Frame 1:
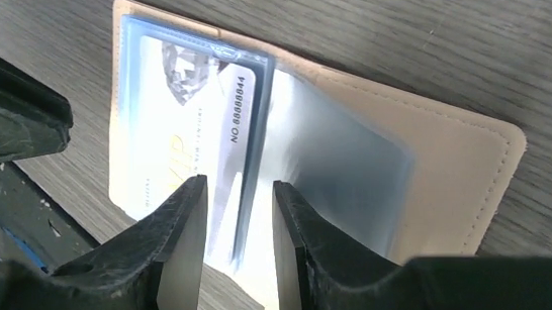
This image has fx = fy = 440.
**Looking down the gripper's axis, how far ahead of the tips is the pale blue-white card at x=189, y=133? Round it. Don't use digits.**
three centimetres

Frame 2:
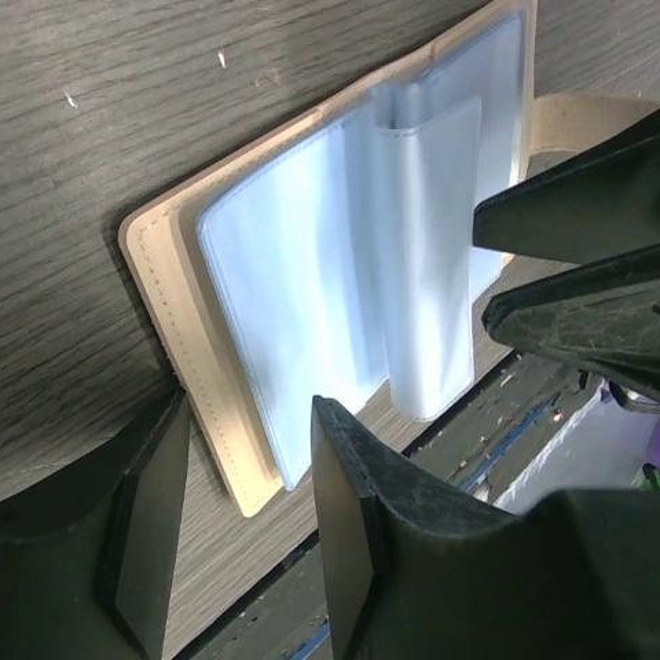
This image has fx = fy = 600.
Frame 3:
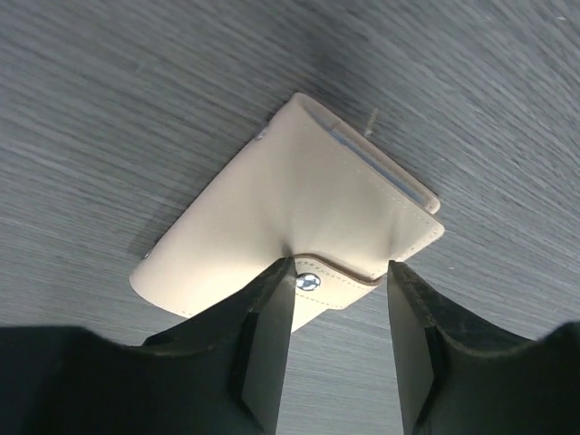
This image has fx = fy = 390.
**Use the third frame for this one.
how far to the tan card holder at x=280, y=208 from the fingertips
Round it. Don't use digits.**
three centimetres

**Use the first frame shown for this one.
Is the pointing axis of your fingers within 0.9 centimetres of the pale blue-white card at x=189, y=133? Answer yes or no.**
no

